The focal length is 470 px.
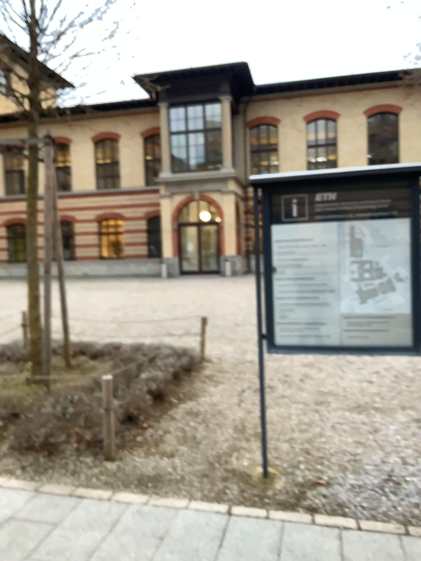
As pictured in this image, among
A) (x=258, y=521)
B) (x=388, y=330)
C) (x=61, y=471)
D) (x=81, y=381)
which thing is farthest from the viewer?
(x=81, y=381)

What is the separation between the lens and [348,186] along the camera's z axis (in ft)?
9.70

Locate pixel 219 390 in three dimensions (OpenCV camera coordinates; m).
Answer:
(0.10, 1.19, 4.88)

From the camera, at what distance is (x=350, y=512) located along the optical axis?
2.71m

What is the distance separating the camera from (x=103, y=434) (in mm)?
3658

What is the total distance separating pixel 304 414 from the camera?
4250 mm

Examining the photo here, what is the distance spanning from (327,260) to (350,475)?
1.44 m

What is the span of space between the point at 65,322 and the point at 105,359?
0.65 metres

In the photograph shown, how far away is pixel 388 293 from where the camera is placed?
2957mm

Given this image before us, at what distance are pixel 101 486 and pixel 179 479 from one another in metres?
0.51

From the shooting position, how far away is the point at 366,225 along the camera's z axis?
297 centimetres

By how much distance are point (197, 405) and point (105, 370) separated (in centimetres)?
99

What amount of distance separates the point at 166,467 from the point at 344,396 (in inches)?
85.7

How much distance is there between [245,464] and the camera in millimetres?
3326

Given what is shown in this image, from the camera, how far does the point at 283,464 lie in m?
3.32

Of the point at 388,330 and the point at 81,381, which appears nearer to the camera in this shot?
the point at 388,330

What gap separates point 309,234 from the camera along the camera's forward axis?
3.05 m

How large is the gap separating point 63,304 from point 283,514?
8.99 feet

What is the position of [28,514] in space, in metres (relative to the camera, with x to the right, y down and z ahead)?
(-1.02, 1.35, 2.66)

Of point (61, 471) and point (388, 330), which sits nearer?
point (388, 330)

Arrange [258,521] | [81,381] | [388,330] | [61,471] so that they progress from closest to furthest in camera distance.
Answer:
[258,521]
[388,330]
[61,471]
[81,381]

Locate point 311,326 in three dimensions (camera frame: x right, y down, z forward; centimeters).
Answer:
(66, 34, 307)
